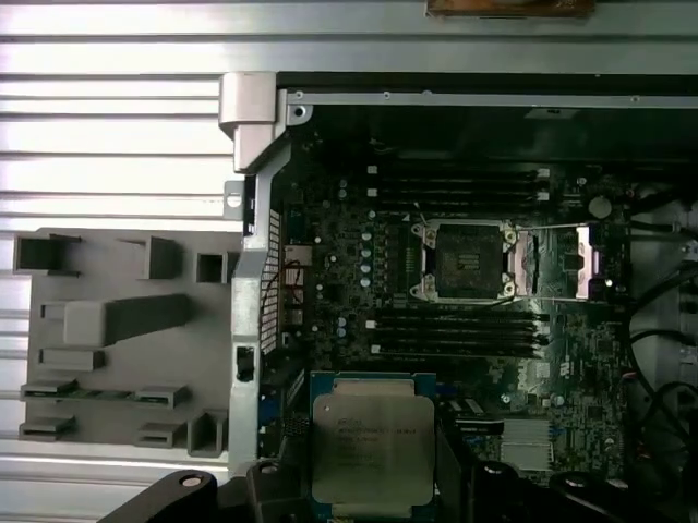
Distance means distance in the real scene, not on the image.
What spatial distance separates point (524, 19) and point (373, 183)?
22.4 cm

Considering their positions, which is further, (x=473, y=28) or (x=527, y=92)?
(x=473, y=28)

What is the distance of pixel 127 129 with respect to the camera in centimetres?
42.9

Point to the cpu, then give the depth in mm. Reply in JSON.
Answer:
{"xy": [373, 441], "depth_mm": 150}

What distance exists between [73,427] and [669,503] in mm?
550

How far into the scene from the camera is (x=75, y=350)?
0.409 m

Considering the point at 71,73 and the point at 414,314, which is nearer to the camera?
the point at 414,314

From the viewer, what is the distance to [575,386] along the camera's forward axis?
0.381 m

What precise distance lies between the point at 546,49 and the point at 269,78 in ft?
1.005

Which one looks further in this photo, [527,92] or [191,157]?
[191,157]

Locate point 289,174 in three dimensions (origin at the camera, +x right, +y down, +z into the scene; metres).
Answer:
(-0.040, -0.064, 0.305)

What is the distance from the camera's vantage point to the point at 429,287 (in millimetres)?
385

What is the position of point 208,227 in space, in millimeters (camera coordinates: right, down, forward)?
(-135, -38, 422)

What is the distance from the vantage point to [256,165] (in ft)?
0.842

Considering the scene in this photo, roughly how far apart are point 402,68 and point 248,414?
344mm

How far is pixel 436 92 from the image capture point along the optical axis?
0.797 feet

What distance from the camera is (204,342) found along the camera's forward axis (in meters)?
0.412

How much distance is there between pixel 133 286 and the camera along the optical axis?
1.367 feet
